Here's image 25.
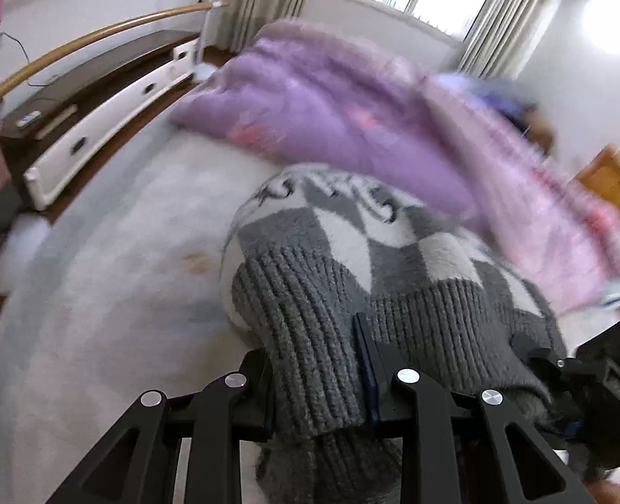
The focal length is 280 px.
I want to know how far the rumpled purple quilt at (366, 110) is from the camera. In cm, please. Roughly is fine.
66
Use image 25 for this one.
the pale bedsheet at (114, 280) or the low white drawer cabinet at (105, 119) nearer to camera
pale bedsheet
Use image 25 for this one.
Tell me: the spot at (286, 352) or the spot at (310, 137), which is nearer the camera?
spot at (286, 352)
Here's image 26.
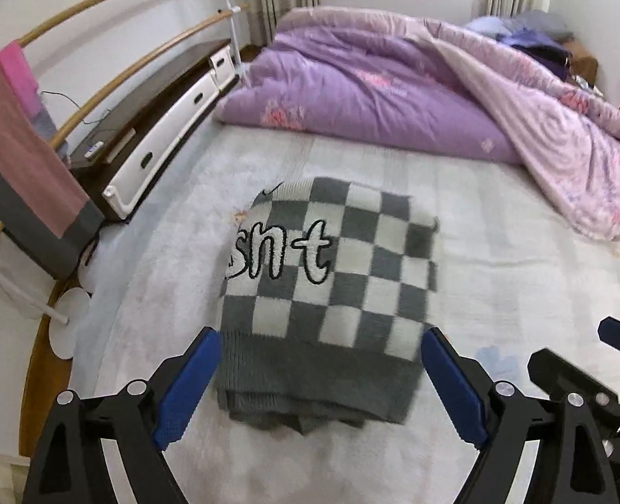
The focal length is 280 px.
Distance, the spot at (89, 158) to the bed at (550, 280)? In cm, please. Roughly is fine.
156
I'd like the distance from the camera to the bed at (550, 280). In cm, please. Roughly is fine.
39
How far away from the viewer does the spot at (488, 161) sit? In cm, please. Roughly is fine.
57
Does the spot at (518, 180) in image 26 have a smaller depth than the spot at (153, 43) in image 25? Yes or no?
yes
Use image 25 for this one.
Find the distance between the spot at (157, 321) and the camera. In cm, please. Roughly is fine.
30
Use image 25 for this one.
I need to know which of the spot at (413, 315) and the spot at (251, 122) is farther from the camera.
spot at (251, 122)
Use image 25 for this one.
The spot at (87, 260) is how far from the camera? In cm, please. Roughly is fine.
30
